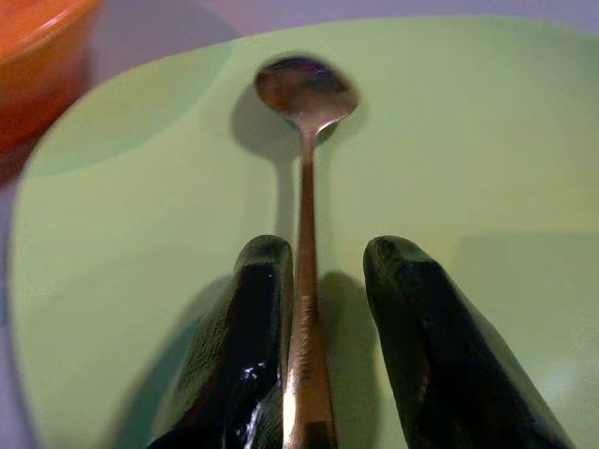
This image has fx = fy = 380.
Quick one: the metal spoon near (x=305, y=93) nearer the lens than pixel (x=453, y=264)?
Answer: Nope
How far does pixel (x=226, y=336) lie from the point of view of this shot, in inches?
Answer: 2.5 in
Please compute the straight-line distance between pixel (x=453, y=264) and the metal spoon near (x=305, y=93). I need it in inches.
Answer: 3.2 in
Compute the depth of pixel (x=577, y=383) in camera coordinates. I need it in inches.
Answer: 3.8 in
